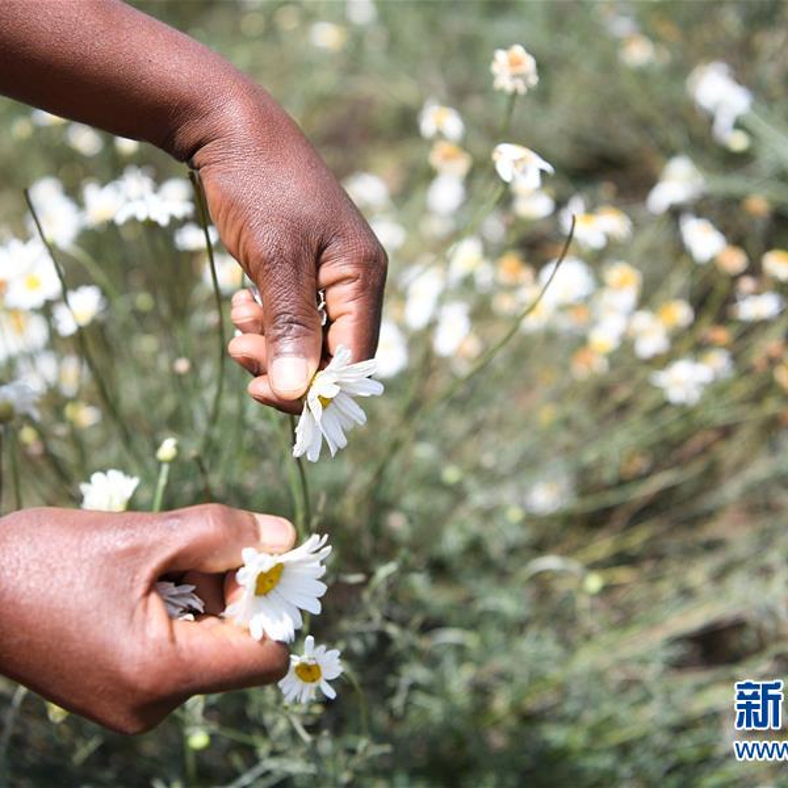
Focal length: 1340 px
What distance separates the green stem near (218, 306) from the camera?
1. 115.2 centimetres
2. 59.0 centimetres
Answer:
2. 59.0 centimetres
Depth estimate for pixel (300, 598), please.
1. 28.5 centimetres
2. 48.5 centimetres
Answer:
2. 48.5 centimetres
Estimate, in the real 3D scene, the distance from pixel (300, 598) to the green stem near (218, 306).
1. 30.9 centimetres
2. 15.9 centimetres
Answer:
2. 15.9 centimetres
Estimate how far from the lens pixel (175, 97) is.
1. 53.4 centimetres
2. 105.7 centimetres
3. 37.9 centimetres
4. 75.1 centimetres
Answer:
1. 53.4 centimetres
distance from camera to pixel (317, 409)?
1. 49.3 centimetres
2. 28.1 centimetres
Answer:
1. 49.3 centimetres
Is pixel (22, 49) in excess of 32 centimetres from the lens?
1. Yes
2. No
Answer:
1. Yes
